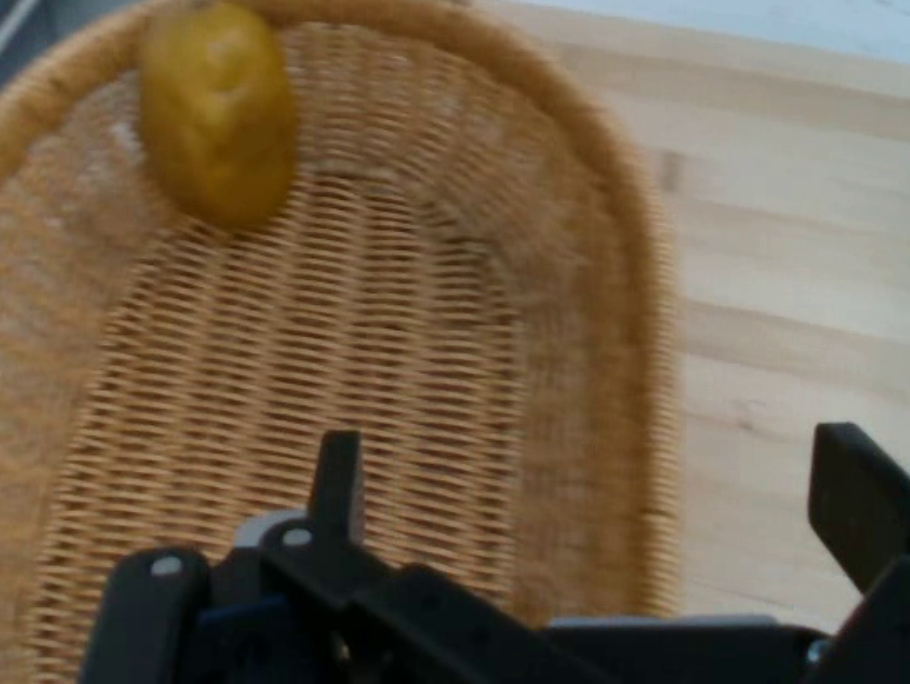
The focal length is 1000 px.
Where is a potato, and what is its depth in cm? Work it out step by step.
Pixel: (214, 109)
Endpoints: (217, 2), (217, 226)
Span in the image = 226 - 2 = 224 px
Physical span: about 8.7 cm
Depth = focal length * physical span / span in the image = 1000 * 8.7 / 224 = 38.8 cm
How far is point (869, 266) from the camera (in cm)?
41.8
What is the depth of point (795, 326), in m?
0.409
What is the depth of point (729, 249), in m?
0.426
